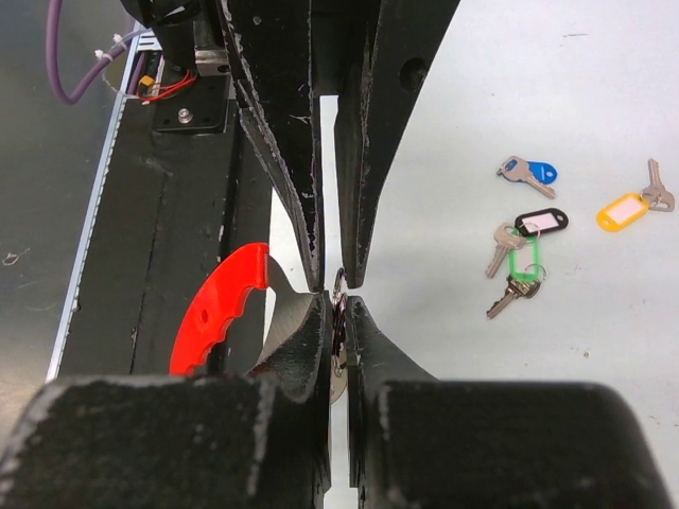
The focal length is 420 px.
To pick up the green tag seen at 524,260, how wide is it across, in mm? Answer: About 24 mm across.
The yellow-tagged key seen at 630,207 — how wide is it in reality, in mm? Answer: Best guess: 21 mm.
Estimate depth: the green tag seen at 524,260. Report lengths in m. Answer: About 0.339 m.
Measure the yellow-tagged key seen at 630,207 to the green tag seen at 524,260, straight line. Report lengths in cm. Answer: Close to 10.8 cm.
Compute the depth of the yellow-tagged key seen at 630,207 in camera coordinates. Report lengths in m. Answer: 0.351 m or so.
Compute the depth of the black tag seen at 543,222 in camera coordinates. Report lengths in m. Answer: The depth is 0.347 m.
